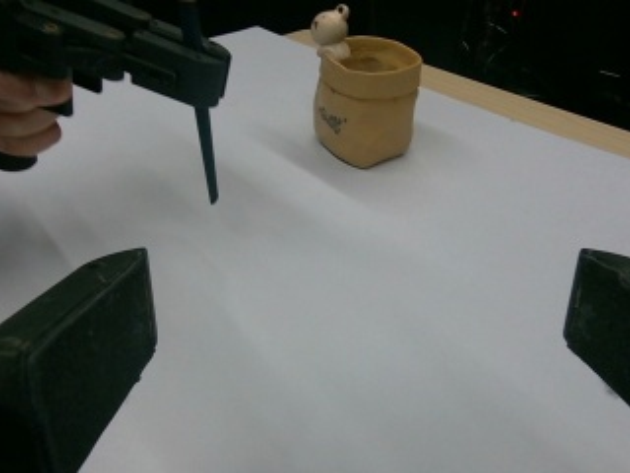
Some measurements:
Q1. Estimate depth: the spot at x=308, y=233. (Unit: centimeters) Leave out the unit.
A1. 27.8

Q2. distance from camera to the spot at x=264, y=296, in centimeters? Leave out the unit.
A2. 23.9

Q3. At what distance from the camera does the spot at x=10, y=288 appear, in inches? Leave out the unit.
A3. 9.8

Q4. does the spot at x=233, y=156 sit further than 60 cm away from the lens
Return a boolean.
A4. False

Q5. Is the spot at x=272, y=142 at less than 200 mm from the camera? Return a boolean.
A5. False

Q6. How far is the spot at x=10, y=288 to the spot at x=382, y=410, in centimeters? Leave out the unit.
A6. 22.0

